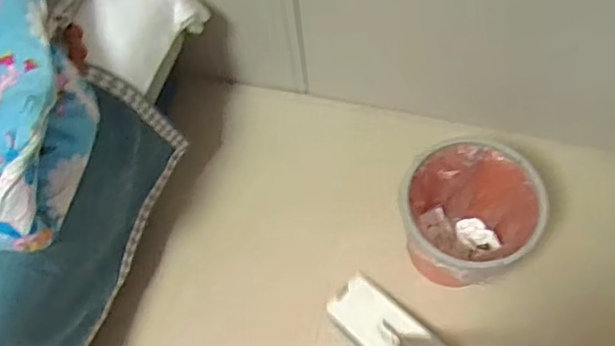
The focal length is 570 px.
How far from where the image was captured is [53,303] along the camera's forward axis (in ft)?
3.090

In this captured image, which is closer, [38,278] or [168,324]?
[38,278]

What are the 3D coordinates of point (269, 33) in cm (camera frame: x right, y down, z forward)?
(-8.6, -31.7, 128.4)

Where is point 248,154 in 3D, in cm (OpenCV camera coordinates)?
(-13.2, -4.2, 127.3)

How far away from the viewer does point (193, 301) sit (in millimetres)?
1214

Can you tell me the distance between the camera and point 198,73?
1.337 metres

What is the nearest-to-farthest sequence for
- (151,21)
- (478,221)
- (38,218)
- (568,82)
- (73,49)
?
(38,218)
(73,49)
(151,21)
(478,221)
(568,82)

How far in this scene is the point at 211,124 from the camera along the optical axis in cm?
136.7

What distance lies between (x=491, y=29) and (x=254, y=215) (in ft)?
2.806

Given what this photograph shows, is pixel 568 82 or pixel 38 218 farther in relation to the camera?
pixel 568 82

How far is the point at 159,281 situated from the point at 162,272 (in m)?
0.022

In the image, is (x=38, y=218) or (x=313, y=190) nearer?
(x=38, y=218)

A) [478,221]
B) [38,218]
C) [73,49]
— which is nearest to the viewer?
[38,218]

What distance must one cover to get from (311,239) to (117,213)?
1.406ft

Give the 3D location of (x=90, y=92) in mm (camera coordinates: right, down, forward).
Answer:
(-355, -131, 926)

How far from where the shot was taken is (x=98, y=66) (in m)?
0.971

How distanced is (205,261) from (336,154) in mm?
377

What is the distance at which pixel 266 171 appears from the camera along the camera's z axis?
1255 mm

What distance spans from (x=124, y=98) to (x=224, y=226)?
38.6 centimetres

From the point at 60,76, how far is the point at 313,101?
0.566 meters

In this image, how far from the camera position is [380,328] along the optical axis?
44.35 inches

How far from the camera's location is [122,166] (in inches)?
40.53

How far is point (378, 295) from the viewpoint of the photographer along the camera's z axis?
1187 mm
